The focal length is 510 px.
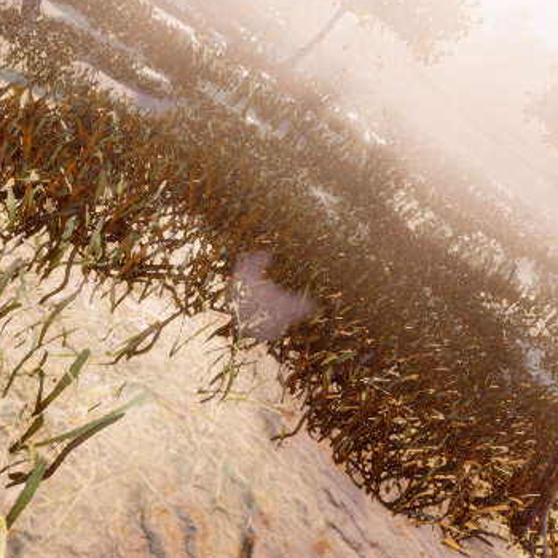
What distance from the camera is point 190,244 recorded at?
4271 millimetres

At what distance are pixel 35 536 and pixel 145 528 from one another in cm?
40

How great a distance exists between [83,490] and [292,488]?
118 centimetres

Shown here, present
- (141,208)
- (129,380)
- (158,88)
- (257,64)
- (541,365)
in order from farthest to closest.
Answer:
(257,64)
(158,88)
(541,365)
(141,208)
(129,380)

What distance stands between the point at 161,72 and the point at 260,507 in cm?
1289

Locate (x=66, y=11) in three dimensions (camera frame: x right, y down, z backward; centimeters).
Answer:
(-555, -703, -1284)

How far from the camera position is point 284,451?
3.02 m

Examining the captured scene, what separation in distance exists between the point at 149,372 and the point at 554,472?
401 centimetres

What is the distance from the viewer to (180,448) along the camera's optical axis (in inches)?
96.6

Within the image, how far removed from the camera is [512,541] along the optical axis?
4982mm

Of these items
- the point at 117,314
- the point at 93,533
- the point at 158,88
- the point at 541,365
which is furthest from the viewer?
the point at 158,88

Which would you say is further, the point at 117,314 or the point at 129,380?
the point at 117,314

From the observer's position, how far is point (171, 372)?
280 centimetres

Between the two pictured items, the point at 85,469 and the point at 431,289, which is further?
the point at 431,289

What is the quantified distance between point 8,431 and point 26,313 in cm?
65

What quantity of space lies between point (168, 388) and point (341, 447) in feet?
4.07

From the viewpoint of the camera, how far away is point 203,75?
604 inches

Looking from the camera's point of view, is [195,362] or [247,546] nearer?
[247,546]

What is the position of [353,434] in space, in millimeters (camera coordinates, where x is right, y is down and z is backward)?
(485, 946, -3397)

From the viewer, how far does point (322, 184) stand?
11.5 metres

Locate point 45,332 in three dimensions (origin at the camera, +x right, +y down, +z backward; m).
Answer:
(-0.96, 0.20, -2.26)

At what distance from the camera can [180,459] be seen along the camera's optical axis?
240 cm

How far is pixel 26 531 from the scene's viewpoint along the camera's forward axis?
1.75 metres
